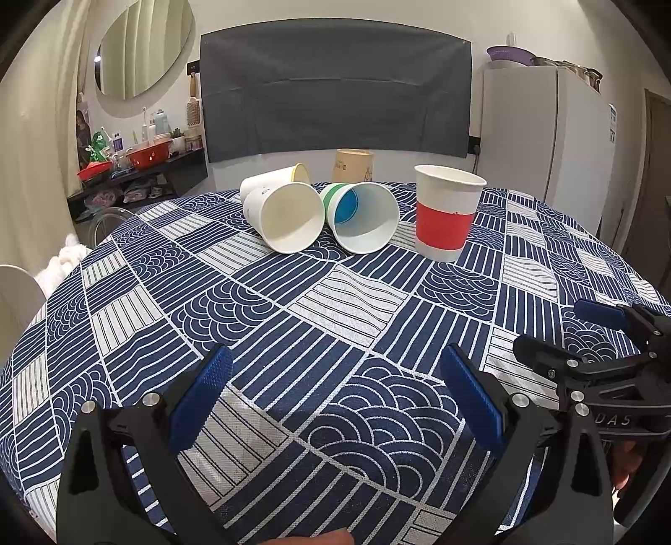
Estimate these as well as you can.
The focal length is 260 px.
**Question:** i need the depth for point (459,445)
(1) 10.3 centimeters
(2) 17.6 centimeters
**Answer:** 1

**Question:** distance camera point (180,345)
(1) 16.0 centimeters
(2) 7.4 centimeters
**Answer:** 1

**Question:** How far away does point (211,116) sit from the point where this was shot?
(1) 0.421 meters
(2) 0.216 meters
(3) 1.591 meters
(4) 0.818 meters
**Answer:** 4

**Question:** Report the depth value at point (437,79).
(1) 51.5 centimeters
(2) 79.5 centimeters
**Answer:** 2

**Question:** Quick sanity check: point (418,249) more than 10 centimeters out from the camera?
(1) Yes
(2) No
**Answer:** 1

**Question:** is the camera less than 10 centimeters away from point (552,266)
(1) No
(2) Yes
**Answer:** 1

